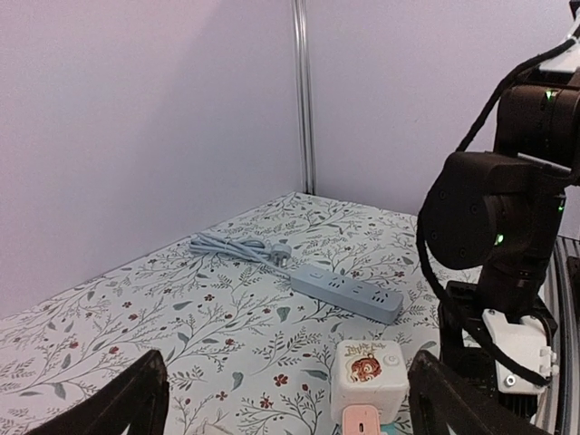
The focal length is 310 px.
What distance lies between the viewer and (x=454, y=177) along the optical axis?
0.164 m

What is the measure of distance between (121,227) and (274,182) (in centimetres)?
44.7

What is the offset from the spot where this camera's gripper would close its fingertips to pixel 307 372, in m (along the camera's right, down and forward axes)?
(0.023, 0.130, 0.230)

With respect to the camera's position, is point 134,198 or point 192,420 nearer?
point 192,420

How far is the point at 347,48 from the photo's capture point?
0.749 meters

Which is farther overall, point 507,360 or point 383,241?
point 383,241

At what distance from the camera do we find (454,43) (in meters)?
0.566

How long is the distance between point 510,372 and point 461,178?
135mm

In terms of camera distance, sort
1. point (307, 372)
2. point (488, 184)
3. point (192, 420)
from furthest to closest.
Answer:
point (307, 372)
point (192, 420)
point (488, 184)

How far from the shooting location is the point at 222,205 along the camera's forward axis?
2.462 ft

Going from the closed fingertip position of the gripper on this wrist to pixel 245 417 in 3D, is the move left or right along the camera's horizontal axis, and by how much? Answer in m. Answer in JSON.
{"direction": "left", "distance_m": 0.043}

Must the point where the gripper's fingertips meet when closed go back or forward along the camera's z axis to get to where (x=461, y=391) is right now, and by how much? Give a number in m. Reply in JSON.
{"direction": "back", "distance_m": 0.029}

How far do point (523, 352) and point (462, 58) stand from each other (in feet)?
2.129

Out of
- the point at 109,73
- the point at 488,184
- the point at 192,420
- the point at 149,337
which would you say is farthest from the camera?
the point at 109,73

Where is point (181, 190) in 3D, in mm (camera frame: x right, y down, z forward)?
(-233, -48, 656)

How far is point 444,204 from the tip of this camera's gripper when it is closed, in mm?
138

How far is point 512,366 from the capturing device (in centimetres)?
14.2

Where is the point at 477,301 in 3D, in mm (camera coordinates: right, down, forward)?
(159, 74, 219)

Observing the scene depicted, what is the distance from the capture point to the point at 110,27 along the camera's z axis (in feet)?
1.464

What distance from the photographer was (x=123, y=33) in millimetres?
471

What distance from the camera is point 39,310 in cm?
41.9

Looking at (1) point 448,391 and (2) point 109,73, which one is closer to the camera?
(1) point 448,391

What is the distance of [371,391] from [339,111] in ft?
2.516

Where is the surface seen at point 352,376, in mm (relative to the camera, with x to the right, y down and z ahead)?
(50, 125, 210)

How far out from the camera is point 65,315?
412 millimetres

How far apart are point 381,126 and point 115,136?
63.2cm

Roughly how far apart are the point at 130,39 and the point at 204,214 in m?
0.426
